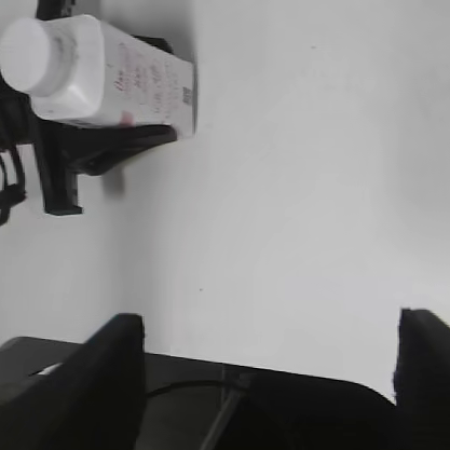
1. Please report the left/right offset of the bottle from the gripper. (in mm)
left: 92
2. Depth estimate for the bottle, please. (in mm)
304
